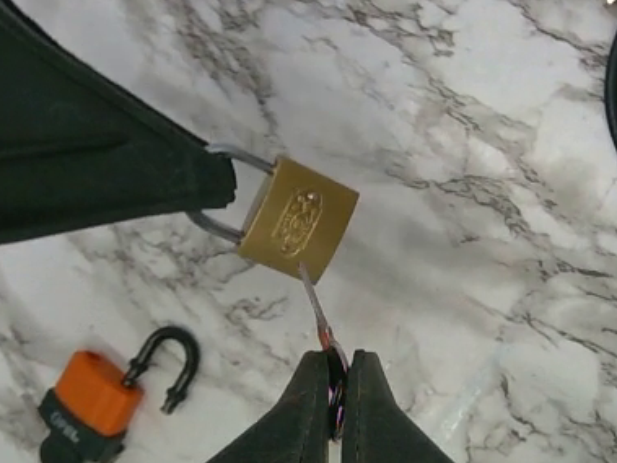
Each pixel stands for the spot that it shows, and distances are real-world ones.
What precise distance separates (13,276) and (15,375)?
0.058m

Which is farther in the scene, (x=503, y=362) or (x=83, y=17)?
(x=83, y=17)

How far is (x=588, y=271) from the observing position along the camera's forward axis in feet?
0.806

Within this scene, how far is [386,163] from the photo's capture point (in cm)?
28.7

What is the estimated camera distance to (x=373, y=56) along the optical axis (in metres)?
0.292

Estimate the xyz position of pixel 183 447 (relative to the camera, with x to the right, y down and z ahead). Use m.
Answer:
(-0.065, 0.112, 0.331)

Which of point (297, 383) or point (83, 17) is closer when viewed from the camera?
point (297, 383)

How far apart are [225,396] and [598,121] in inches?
8.43

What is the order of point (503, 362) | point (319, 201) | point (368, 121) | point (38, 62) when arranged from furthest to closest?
1. point (368, 121)
2. point (503, 362)
3. point (319, 201)
4. point (38, 62)

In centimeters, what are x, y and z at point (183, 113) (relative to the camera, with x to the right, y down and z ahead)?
(-6.3, -5.9, 33.8)

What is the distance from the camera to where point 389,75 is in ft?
0.945

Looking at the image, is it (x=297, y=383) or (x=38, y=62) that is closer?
(x=297, y=383)

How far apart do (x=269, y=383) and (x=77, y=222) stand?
14.5 centimetres

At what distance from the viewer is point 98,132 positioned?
197 millimetres

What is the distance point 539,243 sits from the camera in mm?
255

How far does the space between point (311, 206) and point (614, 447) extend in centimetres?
15.3

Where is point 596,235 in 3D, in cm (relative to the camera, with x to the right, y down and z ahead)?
(11.5, 0.1, 24.5)

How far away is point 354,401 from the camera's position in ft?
0.350

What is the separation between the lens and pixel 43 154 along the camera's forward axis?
19.2 cm

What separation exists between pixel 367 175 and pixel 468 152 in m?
0.047

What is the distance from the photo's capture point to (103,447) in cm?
33.2

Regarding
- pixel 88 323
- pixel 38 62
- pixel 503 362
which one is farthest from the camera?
pixel 88 323

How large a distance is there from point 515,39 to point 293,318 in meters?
0.157
